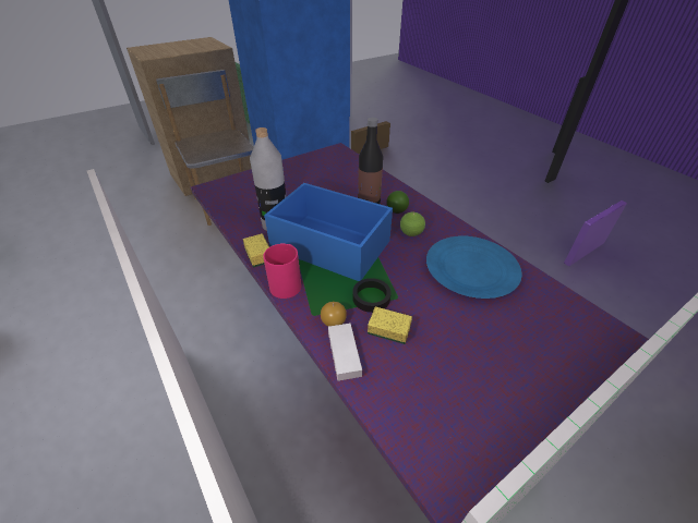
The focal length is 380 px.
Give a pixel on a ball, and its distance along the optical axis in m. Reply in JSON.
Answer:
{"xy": [398, 202], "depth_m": 1.213}

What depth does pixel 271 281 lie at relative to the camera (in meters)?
0.95

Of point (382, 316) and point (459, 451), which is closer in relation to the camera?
point (459, 451)

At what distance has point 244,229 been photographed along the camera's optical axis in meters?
1.20

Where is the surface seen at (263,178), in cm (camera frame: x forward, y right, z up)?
(106.2, -24.0, 23.4)

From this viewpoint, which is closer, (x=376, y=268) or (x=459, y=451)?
(x=459, y=451)

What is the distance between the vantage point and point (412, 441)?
0.71 meters

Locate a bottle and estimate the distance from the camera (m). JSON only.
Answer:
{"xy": [370, 166], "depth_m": 1.153}

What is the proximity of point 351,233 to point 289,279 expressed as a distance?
1.027 feet

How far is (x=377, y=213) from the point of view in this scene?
1101 millimetres

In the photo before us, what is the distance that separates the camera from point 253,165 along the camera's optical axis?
1047mm

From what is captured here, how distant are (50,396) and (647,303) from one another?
2999 millimetres

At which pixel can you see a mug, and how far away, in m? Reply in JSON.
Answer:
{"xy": [283, 275], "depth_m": 0.923}

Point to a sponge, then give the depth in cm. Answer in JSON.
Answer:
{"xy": [389, 325], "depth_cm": 86.8}

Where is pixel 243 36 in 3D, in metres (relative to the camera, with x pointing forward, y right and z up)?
(1.903, -0.529, 1.131)

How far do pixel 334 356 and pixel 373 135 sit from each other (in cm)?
65.6

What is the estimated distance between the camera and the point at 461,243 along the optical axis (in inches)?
44.47

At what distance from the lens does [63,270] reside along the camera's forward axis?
2268 mm

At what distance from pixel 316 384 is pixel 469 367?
1026 mm

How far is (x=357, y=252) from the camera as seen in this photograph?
3.150ft

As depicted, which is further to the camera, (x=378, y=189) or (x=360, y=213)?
(x=378, y=189)
